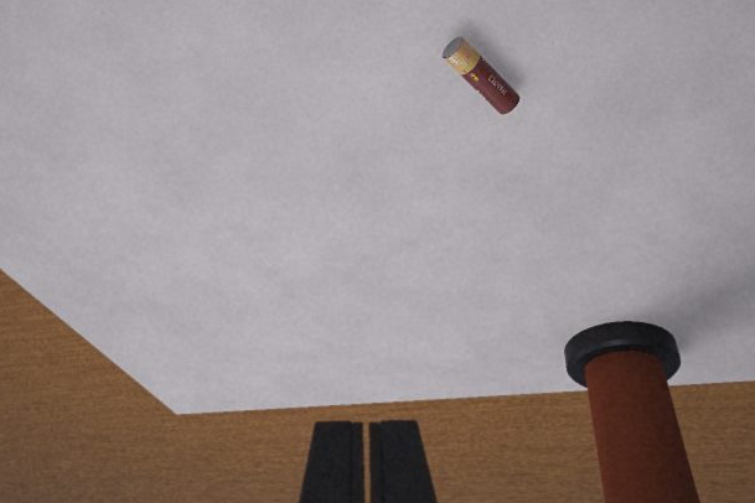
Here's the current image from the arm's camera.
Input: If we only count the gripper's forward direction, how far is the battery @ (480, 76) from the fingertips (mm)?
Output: It's 249 mm.
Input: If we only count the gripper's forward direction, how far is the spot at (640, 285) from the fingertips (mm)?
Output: It's 296 mm.
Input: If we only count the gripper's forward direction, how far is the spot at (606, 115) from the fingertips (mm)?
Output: It's 263 mm.
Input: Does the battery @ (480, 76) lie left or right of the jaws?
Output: From what I can see, right.
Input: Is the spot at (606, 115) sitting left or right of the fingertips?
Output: Right, judging by the image.
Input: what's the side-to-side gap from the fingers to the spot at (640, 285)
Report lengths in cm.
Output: Just about 21.8 cm right.
